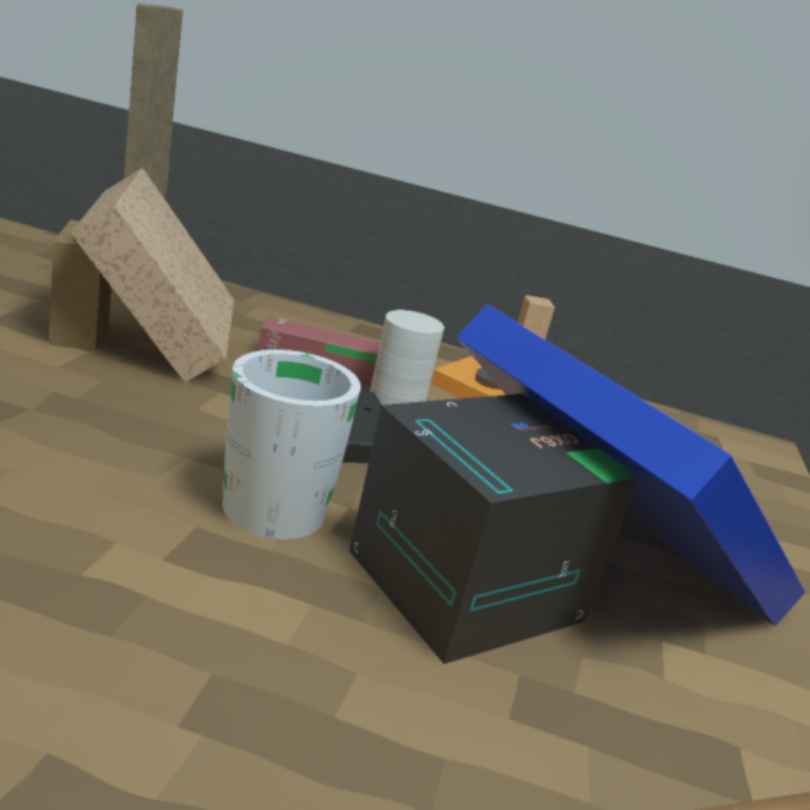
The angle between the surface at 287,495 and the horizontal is 86 degrees.
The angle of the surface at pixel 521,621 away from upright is 0 degrees.
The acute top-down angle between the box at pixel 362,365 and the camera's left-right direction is 6 degrees.
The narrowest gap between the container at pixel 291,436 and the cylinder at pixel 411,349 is 0.13 m.
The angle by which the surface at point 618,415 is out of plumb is 39 degrees.
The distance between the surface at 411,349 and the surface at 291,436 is 0.19 m.
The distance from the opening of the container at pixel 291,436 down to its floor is 0.07 m.
